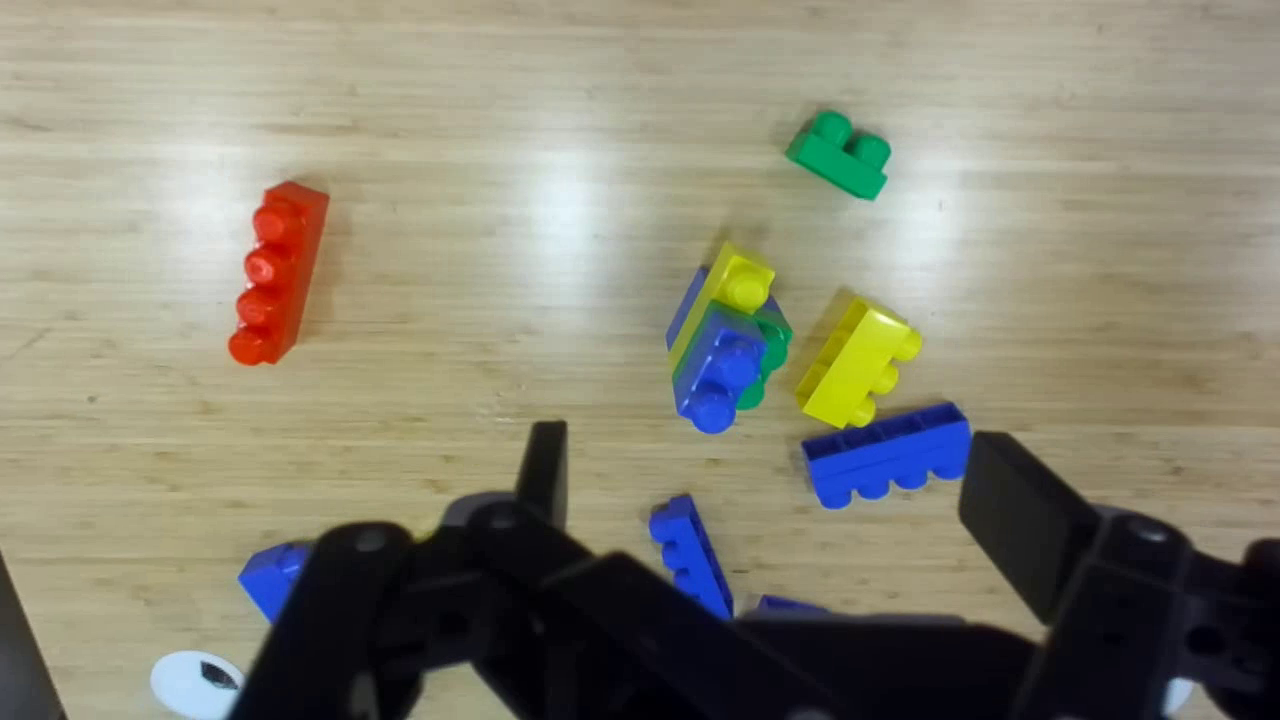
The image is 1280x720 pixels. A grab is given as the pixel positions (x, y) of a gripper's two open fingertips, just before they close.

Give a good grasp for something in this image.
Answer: [[226, 263], [331, 293]]

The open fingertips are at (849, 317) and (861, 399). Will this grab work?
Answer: No

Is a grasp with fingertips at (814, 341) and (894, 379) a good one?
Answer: Yes

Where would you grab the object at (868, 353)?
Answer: [[820, 319], [911, 367]]

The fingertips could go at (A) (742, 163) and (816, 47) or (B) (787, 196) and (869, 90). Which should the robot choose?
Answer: B

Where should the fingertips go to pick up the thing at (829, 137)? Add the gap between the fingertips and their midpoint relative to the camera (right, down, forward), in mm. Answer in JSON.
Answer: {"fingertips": [[813, 189], [864, 110]], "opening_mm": 60, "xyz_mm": [138, -147, 508]}

